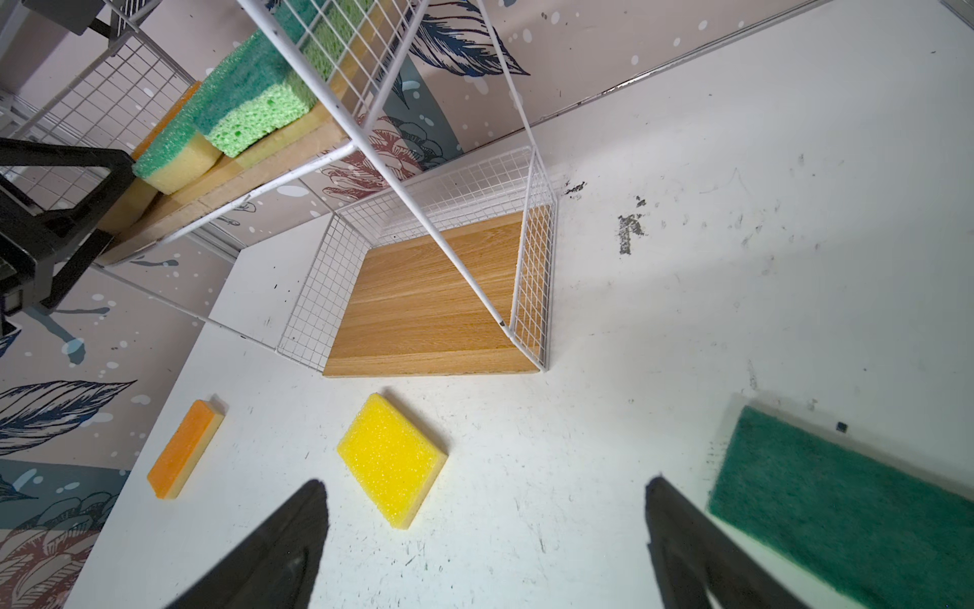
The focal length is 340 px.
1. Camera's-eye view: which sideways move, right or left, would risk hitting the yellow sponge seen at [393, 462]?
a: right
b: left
b: left
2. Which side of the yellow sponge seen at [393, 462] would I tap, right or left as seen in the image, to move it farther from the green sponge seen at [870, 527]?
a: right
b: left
a: right
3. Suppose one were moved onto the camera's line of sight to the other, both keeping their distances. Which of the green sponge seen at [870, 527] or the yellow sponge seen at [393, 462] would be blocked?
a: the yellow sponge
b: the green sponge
a: the yellow sponge
